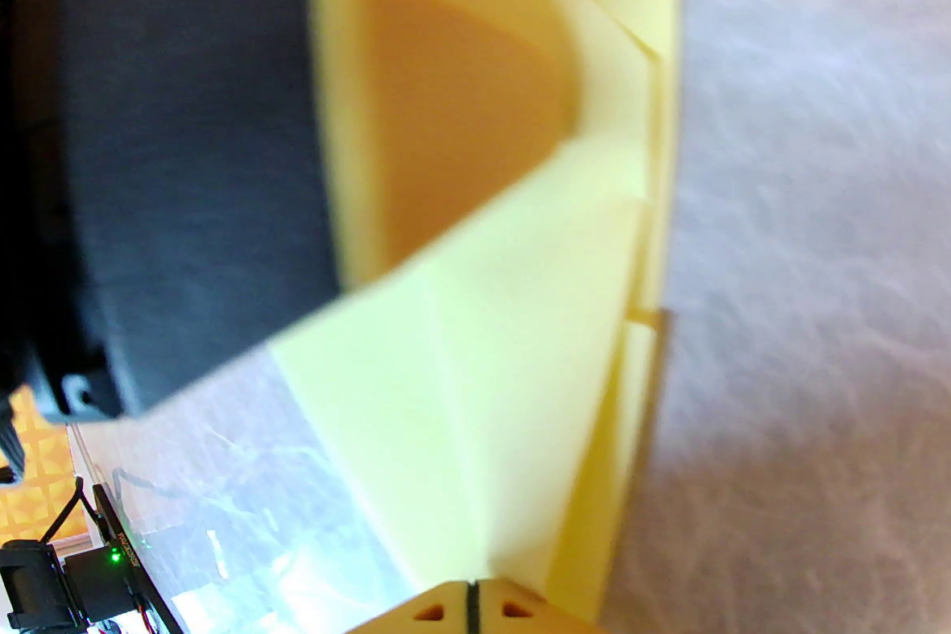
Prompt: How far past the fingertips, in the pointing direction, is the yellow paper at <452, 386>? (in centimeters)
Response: 2.3 centimeters.

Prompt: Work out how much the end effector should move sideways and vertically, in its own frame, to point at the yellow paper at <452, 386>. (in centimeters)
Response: Left: 0.4 centimeters, then up: 2.9 centimeters.

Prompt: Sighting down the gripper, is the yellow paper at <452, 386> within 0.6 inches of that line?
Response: No.

